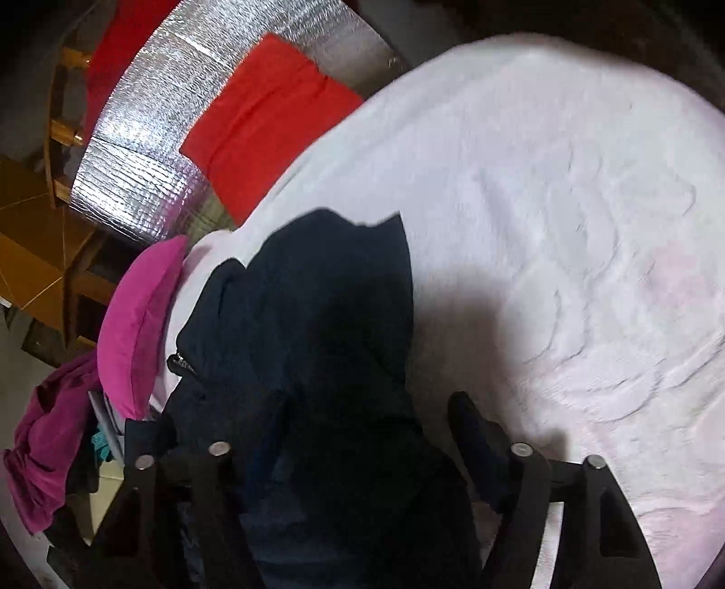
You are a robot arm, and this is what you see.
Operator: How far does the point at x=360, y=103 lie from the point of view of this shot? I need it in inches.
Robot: 16.3 inches
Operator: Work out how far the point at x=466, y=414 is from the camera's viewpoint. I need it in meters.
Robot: 0.092 meters
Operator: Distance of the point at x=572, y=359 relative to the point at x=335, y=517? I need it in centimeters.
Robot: 11.0 centimeters
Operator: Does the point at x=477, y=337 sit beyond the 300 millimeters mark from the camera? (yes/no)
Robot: No
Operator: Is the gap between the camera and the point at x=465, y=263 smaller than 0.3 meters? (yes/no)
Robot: Yes
